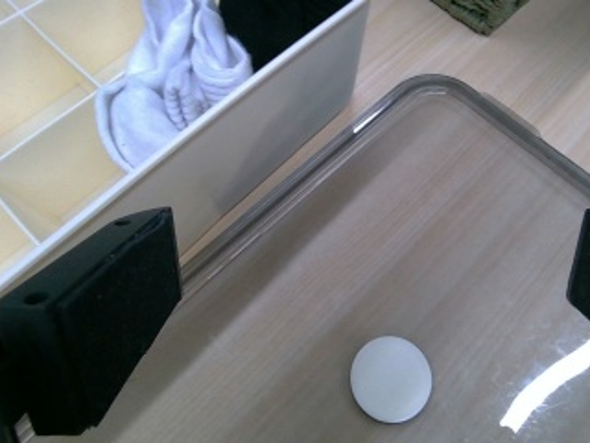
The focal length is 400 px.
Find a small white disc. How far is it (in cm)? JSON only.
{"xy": [391, 379], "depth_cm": 17.3}
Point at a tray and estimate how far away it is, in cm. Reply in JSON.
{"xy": [410, 240], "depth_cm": 20.2}
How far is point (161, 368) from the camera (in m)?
0.18
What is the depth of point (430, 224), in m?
0.20
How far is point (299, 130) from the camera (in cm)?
19.9
